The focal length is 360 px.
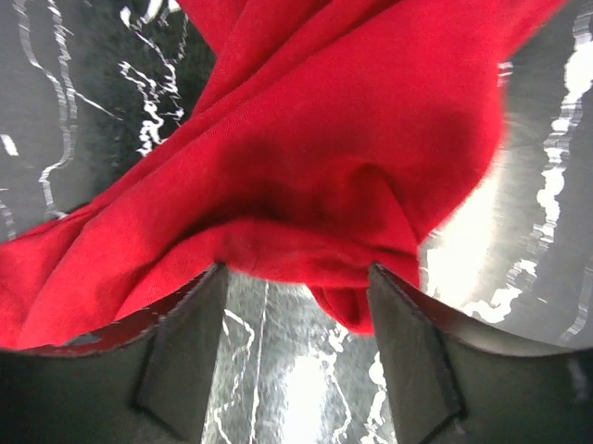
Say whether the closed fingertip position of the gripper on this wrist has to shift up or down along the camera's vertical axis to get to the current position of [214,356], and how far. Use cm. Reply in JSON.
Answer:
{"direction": "down", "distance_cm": 2.8}

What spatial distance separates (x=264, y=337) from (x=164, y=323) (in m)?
0.131

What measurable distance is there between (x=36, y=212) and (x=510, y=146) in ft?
0.780

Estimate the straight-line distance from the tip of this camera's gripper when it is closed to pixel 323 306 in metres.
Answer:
0.040

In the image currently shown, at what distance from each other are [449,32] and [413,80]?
0.016m

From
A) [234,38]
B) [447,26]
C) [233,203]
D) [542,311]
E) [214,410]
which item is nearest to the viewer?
[447,26]

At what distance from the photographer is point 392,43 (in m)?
0.111

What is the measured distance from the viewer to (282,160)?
0.135 metres

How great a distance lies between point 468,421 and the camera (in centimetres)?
6.6

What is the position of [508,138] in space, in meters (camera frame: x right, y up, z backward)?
(0.096, 0.040, -0.166)

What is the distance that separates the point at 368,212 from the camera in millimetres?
152

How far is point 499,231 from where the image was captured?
0.598 ft

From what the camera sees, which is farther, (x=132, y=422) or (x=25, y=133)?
(x=25, y=133)

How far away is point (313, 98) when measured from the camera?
121mm

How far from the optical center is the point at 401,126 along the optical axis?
0.402 feet

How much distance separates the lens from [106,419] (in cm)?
6.2

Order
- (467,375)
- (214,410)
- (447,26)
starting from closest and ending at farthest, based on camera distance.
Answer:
(467,375)
(447,26)
(214,410)

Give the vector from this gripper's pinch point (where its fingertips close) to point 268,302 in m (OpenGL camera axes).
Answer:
(-0.016, -0.023, -0.052)

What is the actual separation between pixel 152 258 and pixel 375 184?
0.102m

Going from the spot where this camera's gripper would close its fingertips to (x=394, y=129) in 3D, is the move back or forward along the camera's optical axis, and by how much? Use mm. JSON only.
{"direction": "back", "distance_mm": 25}

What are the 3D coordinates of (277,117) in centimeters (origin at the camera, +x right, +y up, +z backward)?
(-0.8, 3.7, -12.5)

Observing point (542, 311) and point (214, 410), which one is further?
point (214, 410)

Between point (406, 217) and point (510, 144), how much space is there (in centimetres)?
6.5

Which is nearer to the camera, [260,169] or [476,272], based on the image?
[260,169]

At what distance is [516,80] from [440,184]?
2.53 inches

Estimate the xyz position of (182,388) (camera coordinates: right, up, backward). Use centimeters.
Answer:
(-3.1, -4.3, -9.5)

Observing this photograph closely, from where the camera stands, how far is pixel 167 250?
160 millimetres
